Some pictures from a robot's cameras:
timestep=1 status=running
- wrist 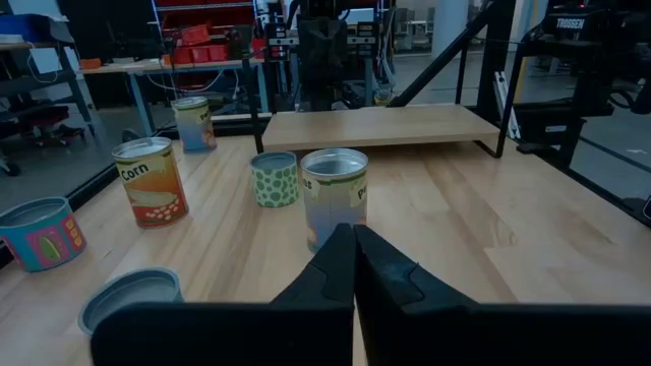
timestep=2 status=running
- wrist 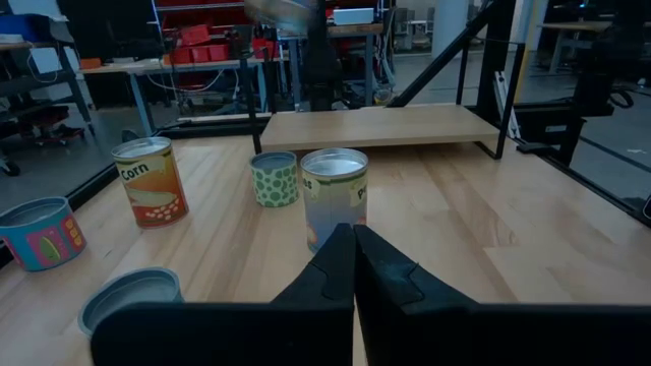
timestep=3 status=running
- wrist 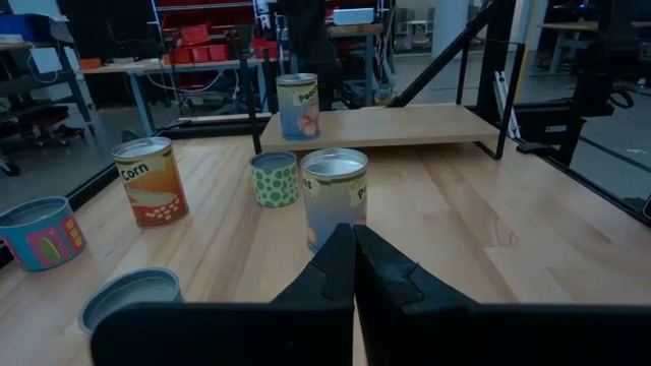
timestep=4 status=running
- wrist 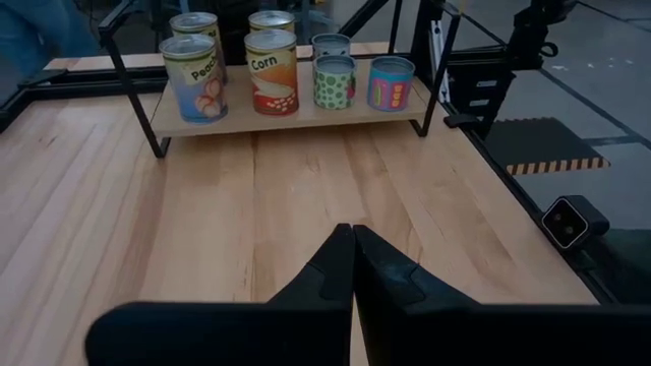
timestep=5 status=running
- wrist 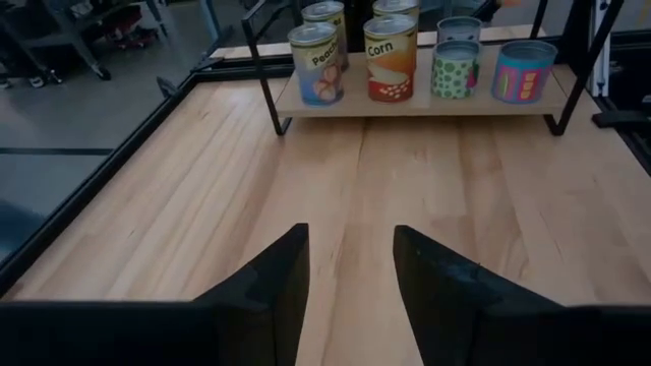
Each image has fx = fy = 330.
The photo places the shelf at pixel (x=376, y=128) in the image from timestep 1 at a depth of 0.595m.
